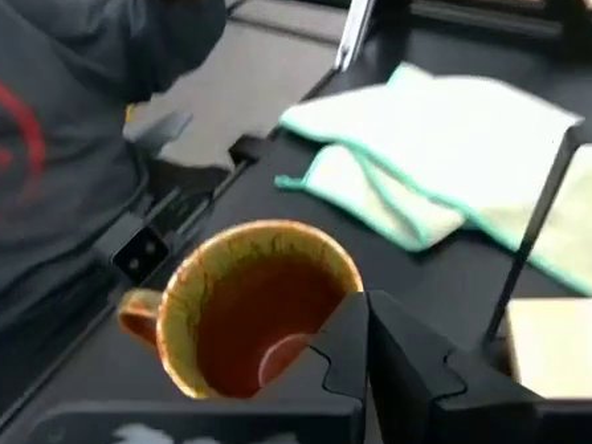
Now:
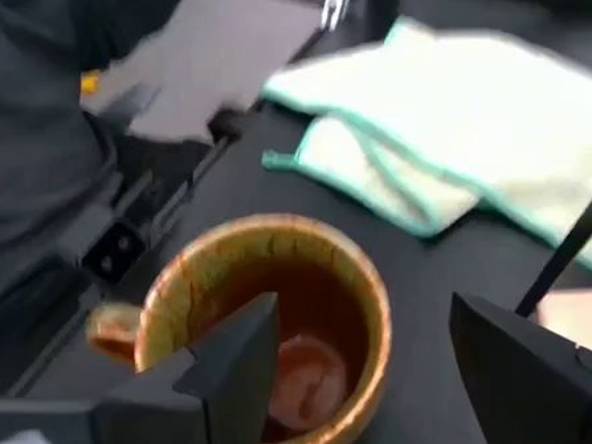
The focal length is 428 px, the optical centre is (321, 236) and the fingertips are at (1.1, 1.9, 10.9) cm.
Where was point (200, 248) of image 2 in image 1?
[215, 241]
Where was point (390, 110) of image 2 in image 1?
[389, 141]
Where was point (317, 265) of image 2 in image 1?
[311, 262]
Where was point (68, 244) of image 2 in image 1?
[101, 248]
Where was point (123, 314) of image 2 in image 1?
[148, 296]
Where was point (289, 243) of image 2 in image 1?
[288, 241]
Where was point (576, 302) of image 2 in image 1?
[536, 308]
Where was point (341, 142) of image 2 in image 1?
[345, 167]
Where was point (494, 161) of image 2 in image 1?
[479, 187]
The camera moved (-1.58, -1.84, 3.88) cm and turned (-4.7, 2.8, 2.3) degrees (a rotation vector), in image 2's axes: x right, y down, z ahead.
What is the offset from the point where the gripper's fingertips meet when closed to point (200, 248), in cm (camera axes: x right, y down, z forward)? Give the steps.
Match in image 1: (215, 241)
Lens distortion: small
Corrected for the turn = (215, 241) rotated by (4.7, -2.8, -2.3) degrees = (192, 210)
Parallax in y = 210 − 248 = -38 px
Pixels from centre = 210 − 236 = -26 px
Depth = (focal length × move down − pixels from centre × move ahead) / parallax = (428 × (-1.84) − (-26) × 3.88) / (-38) = (-787.52 − (-100.88)) / (-38) = -686.64 / (-38) = 18.1 cm
Right of the camera = (x − centre x) × depth / focal length = (200 − 321) × 18.1 / 428 = -5.1 cm
Down from the camera = (y − centre y) × depth / focal length = (248 − 236) × 18.1 / 428 = 0.5 cm
Offset = (right, down, depth) − fingertips = (-5.1, 0.5, 18.1) − (1.1, 1.9, 10.9) = (-6.2, -1.4, 7.2) cm
Between the fingers? no
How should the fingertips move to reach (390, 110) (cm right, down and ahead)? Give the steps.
Match in image 1: (389, 141)
Lens distortion: small
Corrected for the turn = (389, 141) rotated by (4.7, -2.8, -2.3) degrees = (364, 102)
Parallax in x = 364 − 390 = -26 px
Pixels from centre = 364 − 321 = 43 px
Depth = (focal length × move right − pixels from centre × move ahead) / parallax = (428 × (-1.58) − 43 × 3.88) / (-26) = (-676.24 − 166.84) / (-26) = -843.08 / (-26) = 32.4 cm
Right of the camera = (x − centre x) × depth / focal length = (390 − 321) × 32.4 / 428 = 5.2 cm
Down from the camera = (y − centre y) × depth / focal length = (110 − 236) × 32.4 / 428 = -9.5 cm
Offset = (right, down, depth) − fingertips = (5.2, -9.5, 32.4) − (1.1, 1.9, 10.9) = (4.1, -11.4, 21.5) cm
Between the fingers? no
